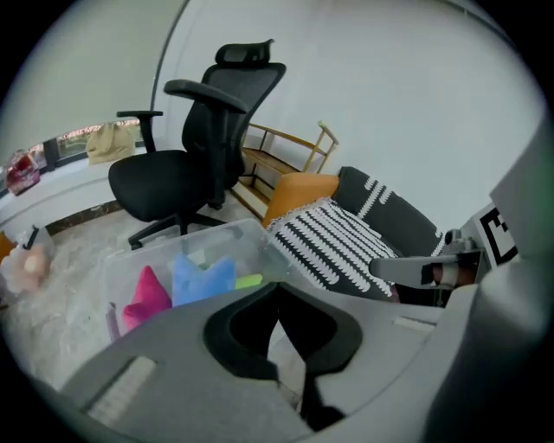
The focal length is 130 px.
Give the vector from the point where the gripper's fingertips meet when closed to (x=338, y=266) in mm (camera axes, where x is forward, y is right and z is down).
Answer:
(310, 210, 110)

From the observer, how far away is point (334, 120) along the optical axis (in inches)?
32.99

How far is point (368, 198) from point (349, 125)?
57.6 cm

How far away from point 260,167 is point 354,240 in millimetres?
1023

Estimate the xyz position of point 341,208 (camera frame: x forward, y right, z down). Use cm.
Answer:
(77.6, 41.0, -7.2)

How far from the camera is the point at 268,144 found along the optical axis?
116.0cm

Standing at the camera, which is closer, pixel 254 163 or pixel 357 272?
pixel 357 272

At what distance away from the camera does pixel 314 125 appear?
36.66 inches

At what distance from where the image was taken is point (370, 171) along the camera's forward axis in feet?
2.57

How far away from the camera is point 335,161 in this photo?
911 mm

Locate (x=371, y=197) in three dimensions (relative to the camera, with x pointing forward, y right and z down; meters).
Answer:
(0.752, 0.631, -0.151)

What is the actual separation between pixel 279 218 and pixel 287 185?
13.8 centimetres

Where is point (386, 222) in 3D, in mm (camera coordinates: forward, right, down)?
(705, 713, 16)

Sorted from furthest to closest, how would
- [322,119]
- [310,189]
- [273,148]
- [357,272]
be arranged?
1. [273,148]
2. [322,119]
3. [310,189]
4. [357,272]

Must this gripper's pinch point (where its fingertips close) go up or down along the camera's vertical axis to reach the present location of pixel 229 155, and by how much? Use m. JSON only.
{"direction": "up", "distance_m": 0.337}

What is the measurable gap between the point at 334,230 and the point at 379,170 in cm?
64.7

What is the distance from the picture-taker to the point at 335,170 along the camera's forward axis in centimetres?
92.3

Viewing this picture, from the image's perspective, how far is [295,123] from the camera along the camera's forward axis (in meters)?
1.02

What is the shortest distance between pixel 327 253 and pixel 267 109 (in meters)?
1.27

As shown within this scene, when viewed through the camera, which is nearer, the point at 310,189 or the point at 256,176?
the point at 310,189

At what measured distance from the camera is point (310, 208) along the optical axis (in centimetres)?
62.1

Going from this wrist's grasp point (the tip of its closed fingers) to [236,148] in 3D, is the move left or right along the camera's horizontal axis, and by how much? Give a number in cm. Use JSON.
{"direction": "left", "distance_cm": 17.9}

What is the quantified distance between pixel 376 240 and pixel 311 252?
493 mm

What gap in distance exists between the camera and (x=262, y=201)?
39.12 inches

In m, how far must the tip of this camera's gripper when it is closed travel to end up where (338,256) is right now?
0.41

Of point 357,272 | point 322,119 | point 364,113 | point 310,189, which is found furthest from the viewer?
point 322,119

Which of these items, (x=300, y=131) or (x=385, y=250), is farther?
(x=300, y=131)
